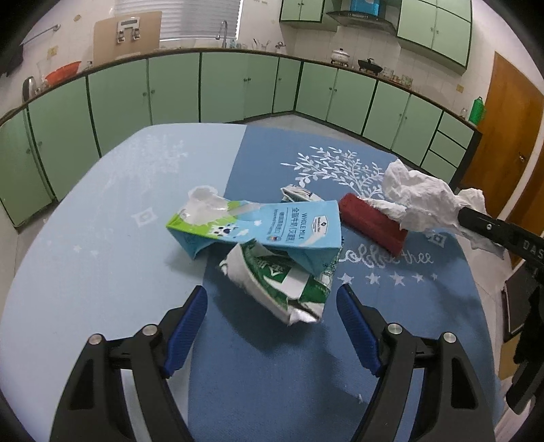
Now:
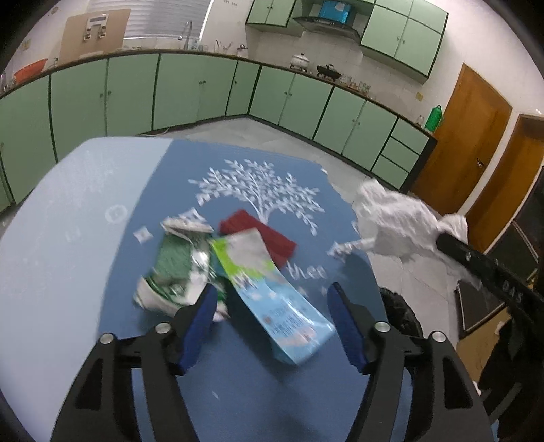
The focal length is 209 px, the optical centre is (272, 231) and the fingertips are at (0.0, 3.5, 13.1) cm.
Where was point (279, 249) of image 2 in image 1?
[395, 233]
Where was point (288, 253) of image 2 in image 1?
[402, 237]
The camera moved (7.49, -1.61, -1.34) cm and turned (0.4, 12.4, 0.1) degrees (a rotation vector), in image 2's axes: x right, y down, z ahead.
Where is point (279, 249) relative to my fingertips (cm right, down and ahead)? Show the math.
Same point in image 1: (395, 233)
Lens distortion: too large to triangulate
Depth ≈ 22.3 cm
Right of the camera = (x - centre x) × depth / focal length = (279 - 272) × 22.3 / 209 = 0.7 cm
Down from the camera = (y - centre y) × depth / focal length = (249 - 231) × 22.3 / 209 = 1.9 cm
Offset = (right, down, depth) - fingertips = (0.7, 1.9, 22.3) - (0.0, 3.5, 13.1) = (0.7, -1.6, 9.2) cm
Would the fingertips close on that exact spot? no
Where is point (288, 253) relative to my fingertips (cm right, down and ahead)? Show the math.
Same point in image 1: (402, 237)
Lens distortion: too large to triangulate
Depth ≈ 22.3 cm
Right of the camera = (x - centre x) × depth / focal length = (288 - 272) × 22.3 / 209 = 1.7 cm
Down from the camera = (y - centre y) × depth / focal length = (253 - 231) × 22.3 / 209 = 2.3 cm
Offset = (right, down, depth) - fingertips = (1.7, 2.3, 22.3) - (0.0, 3.5, 13.1) = (1.7, -1.2, 9.2) cm
Would the fingertips close on that exact spot? no
